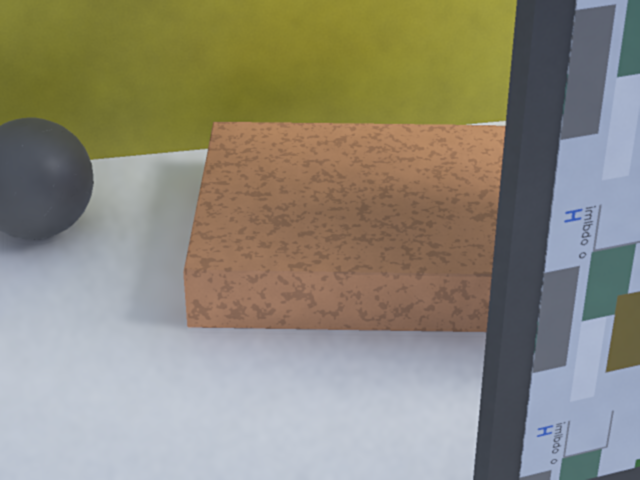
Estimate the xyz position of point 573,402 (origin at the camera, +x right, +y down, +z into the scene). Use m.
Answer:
(0.063, 0.041, 0.318)

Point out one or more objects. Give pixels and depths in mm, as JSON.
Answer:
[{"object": "box", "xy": [345, 227], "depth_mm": 557}]

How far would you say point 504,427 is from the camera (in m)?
0.316

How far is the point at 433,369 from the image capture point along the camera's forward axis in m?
0.524

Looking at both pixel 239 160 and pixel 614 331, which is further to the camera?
pixel 239 160

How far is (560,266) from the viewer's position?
0.956 ft

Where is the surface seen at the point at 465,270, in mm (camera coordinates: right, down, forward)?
(60, 13, 530)

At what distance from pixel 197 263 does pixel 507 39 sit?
0.234m

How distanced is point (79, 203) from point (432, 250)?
0.165m

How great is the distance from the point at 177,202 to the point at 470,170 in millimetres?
146

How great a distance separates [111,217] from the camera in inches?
24.39

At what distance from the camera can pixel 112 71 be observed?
2.099 ft

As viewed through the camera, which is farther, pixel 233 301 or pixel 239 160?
pixel 239 160

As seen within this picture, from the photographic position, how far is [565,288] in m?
0.296

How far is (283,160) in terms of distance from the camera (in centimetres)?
60.4

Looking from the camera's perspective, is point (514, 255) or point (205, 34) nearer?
point (514, 255)

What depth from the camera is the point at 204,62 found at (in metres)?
0.646

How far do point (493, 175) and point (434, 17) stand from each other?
108 mm
